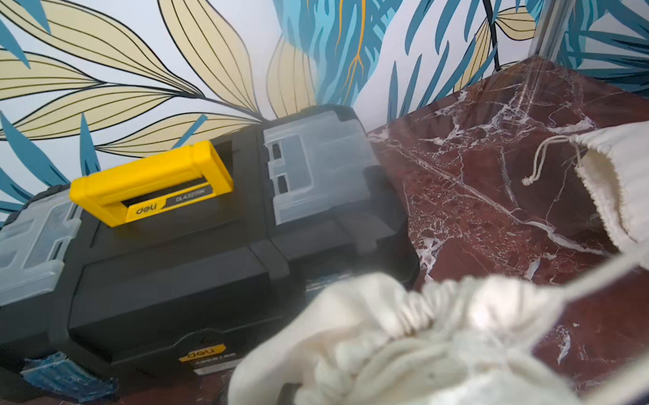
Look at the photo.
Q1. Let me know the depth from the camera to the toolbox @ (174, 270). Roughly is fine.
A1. 241 millimeters

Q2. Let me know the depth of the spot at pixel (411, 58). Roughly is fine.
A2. 587 millimeters

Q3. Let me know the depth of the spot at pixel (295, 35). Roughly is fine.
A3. 470 millimeters

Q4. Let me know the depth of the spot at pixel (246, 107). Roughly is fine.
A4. 495 millimeters

